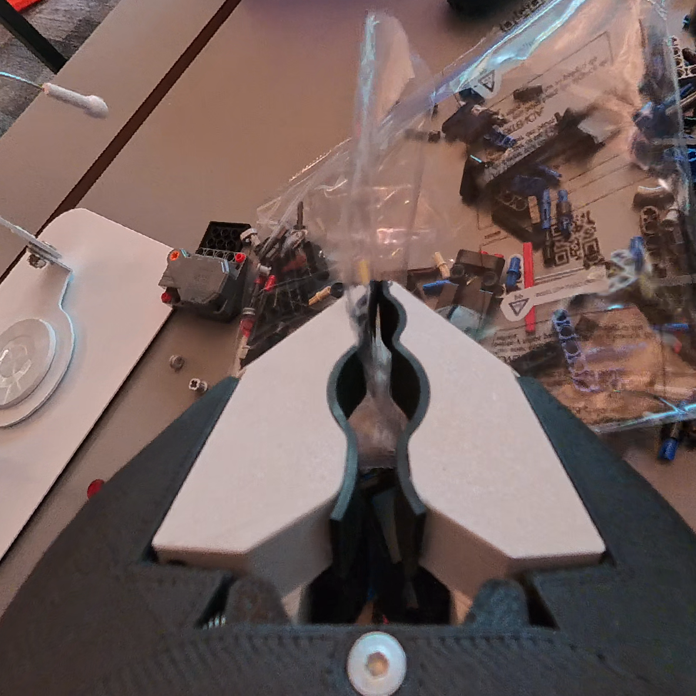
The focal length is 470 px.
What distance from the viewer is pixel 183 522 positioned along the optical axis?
0.230ft

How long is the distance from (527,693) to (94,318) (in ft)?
1.107

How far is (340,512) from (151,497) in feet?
0.094

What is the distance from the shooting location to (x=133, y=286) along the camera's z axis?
1.060 ft

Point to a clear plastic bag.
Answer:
[580, 114]

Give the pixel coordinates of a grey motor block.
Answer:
[201,280]

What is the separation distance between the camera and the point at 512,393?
0.089 metres

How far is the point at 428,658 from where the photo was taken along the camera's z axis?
0.164ft

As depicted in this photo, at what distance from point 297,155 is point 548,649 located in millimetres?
317

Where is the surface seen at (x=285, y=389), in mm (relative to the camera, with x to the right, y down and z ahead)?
(-12, 8, 93)

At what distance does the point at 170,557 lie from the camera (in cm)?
6.6

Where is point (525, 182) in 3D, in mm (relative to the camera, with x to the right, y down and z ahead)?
(56, -52, 144)

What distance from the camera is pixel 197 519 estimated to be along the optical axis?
70mm

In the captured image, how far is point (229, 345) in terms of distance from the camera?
27.8cm

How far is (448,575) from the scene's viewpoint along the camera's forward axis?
0.071 m
